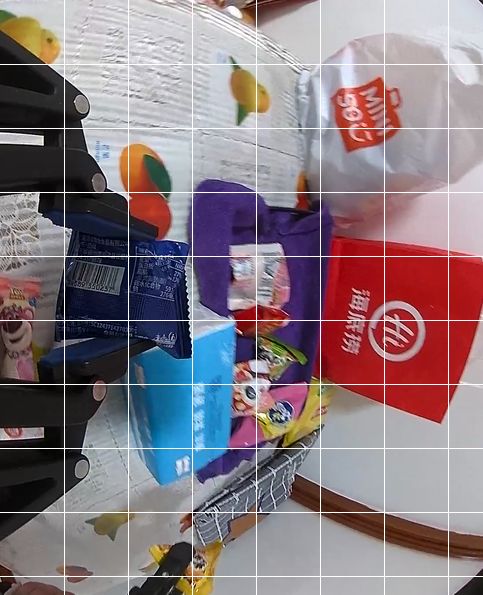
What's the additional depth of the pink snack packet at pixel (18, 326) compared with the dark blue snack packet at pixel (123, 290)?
about 2.5 centimeters
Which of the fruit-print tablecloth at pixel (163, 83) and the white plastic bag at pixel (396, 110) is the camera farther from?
the white plastic bag
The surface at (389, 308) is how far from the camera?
about 33.0 centimeters
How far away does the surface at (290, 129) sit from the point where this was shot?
about 30.6 centimeters
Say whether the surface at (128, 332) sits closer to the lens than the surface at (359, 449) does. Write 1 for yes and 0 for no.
1
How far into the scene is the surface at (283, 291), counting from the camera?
about 29.3 centimeters
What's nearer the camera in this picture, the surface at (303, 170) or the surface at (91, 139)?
the surface at (91, 139)
